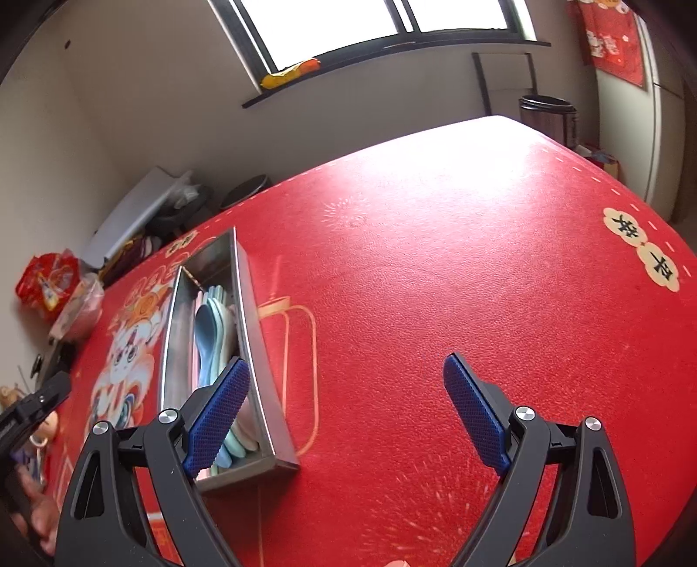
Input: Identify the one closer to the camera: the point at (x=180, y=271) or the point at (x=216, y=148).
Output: the point at (x=180, y=271)
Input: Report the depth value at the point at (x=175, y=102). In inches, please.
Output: 32.0 inches
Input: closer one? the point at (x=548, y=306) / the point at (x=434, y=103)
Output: the point at (x=548, y=306)
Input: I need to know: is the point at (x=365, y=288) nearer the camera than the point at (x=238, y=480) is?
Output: no
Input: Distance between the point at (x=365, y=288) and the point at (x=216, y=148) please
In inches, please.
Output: 46.5 inches
